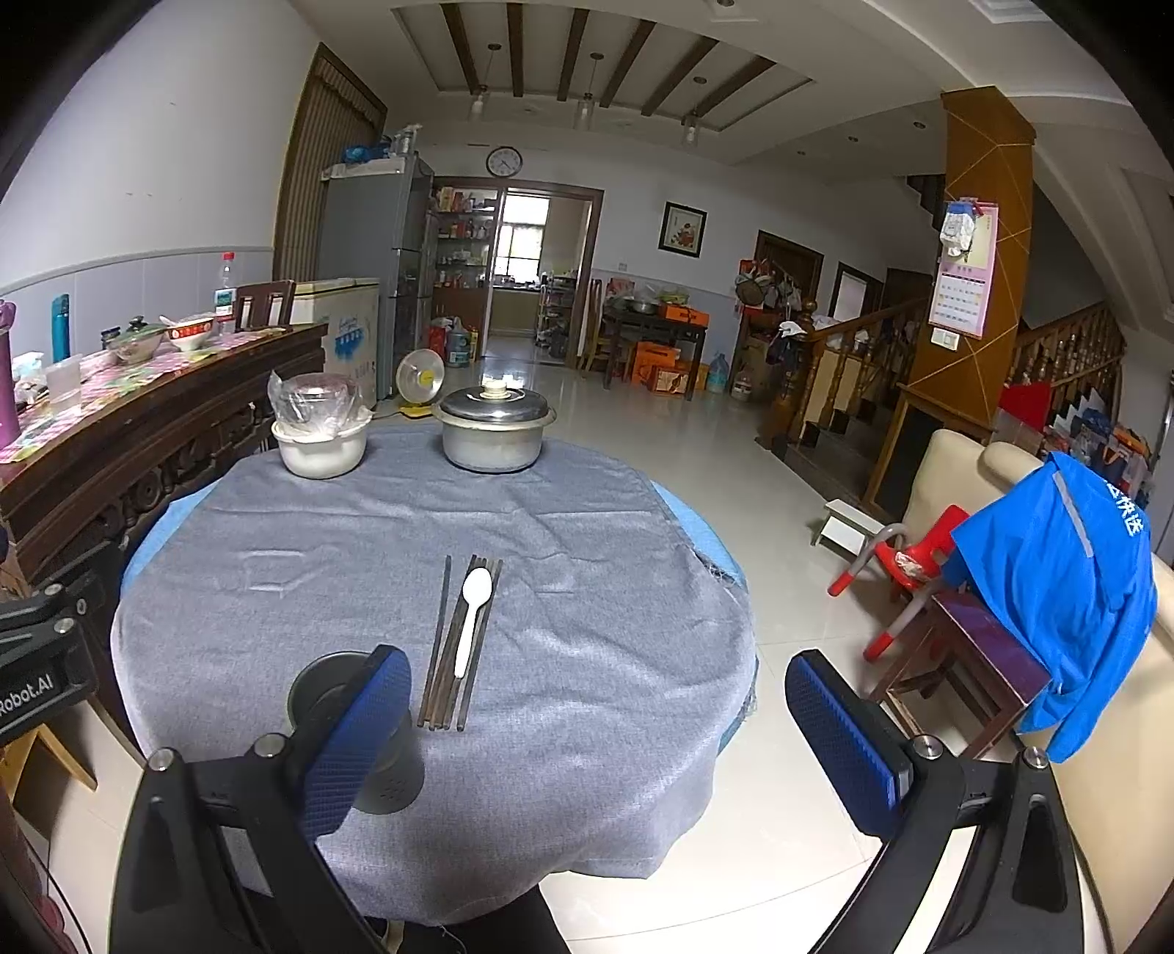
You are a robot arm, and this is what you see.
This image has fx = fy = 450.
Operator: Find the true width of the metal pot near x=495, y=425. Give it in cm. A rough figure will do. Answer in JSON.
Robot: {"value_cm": 20}
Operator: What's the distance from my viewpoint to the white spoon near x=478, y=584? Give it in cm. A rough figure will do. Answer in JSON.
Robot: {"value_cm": 48}
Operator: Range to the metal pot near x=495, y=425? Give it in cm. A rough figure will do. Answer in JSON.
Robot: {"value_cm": 70}
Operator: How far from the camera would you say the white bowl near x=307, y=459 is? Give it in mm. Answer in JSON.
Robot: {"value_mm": 613}
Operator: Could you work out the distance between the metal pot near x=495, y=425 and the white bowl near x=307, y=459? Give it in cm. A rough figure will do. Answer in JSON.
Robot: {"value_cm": 32}
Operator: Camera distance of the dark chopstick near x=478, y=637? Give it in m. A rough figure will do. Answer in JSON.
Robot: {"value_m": 0.43}
